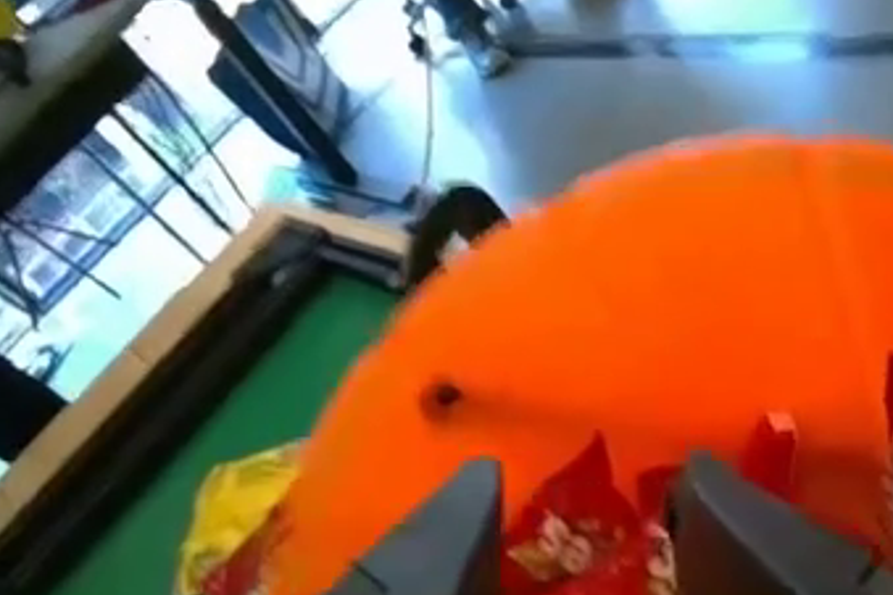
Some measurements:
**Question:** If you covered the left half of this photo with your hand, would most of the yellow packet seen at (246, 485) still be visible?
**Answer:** no

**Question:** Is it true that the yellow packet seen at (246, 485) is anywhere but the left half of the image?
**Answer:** no

